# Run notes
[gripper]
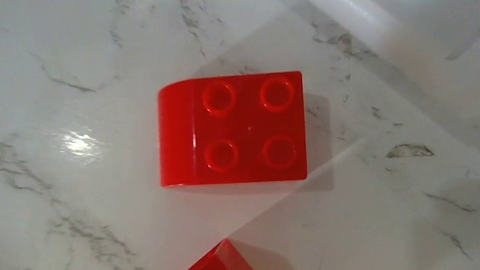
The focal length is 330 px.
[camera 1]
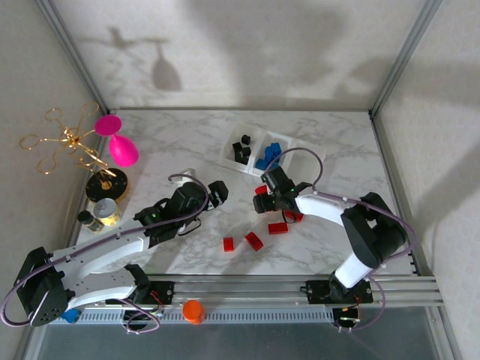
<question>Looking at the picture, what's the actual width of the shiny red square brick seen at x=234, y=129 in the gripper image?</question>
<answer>30 mm</answer>
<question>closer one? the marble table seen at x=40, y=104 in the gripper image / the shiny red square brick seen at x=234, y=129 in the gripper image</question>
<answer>The shiny red square brick</answer>
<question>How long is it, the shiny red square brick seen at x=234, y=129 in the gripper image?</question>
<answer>46 mm</answer>
